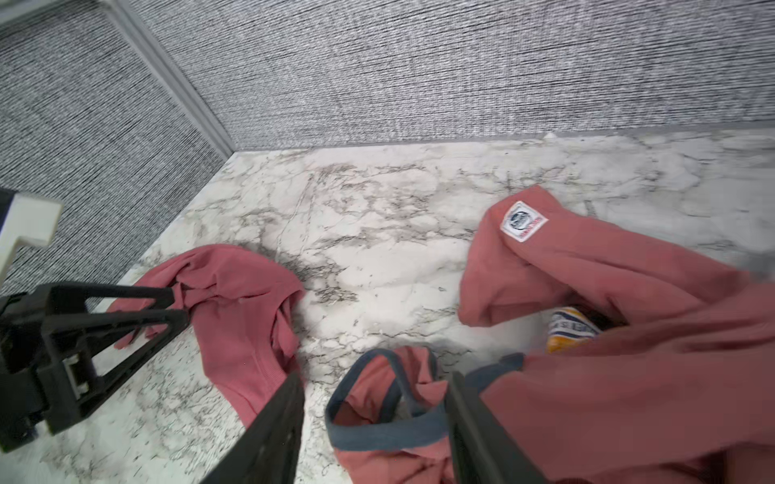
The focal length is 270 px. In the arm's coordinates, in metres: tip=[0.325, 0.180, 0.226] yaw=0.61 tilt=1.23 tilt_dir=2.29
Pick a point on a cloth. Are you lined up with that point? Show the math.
Cloth: pixel (238, 293)
Where the gripper would land if lowered vertically: (429, 439)
Gap right in the picture ≈ -0.259 m
Gap up in the picture ≈ 0.181 m
Picture right, in the arm's axes = (cos(yaw), sin(yaw)) = (cos(0.61), sin(0.61)) = (0.820, 0.573)
Picture up, in the arm's axes = (-sin(yaw), cos(yaw)) = (-0.573, 0.820)
Move = gap right × picture right + gap up × picture up = -0.259 × (0.820, 0.573) + 0.181 × (-0.573, 0.820) = (-0.316, 0.000) m
Target = tip + move = (0.325, 0.180) + (-0.316, 0.000) = (0.009, 0.180) m
Length of the move = √((-0.316)² + 0.000²) = 0.316 m
Lined up (within 0.02 m)? 0.316 ≥ 0.02, so no
